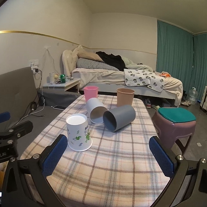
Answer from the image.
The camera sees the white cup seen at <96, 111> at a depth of 34.3 cm.
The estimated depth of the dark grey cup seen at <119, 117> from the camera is 29.1 cm.
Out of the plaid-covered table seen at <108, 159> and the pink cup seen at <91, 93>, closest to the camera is the plaid-covered table.
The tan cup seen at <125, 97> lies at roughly 43.6 cm from the camera.
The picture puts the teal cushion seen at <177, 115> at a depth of 49.6 cm.
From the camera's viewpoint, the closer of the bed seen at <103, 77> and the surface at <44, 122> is the surface at <44, 122>.
